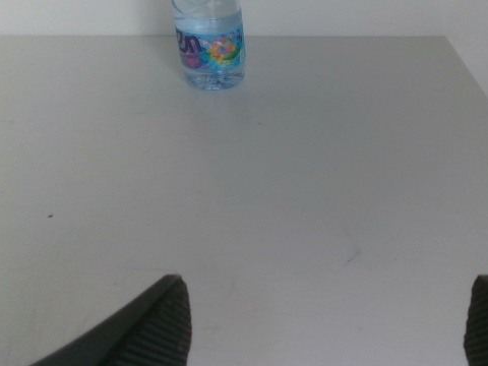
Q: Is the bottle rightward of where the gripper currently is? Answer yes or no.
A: no
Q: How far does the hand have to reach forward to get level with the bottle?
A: 36.0 centimeters
